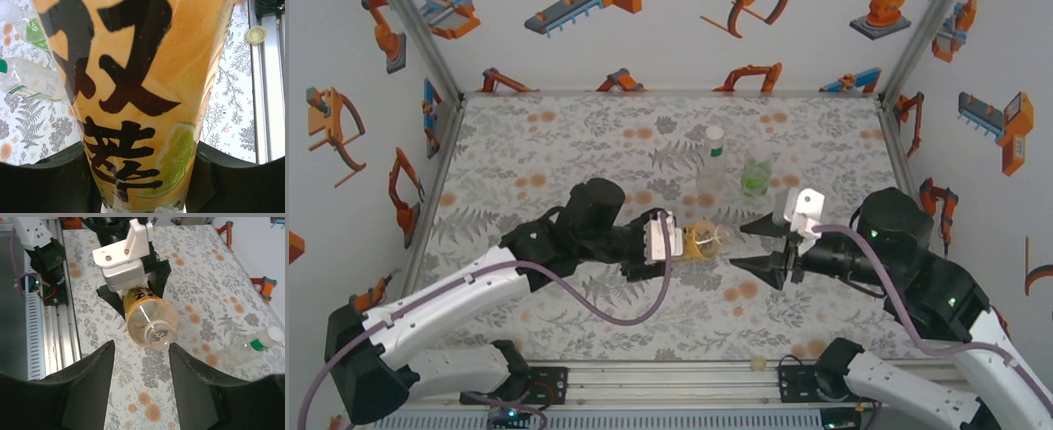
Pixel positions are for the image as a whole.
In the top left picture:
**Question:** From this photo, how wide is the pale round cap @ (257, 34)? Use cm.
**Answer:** ~3.2 centimetres.

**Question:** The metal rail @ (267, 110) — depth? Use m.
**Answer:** ~0.294 metres.

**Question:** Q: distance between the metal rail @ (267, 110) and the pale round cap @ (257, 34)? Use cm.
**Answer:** ~14.1 centimetres.

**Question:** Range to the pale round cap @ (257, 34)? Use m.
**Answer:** ~0.314 metres.

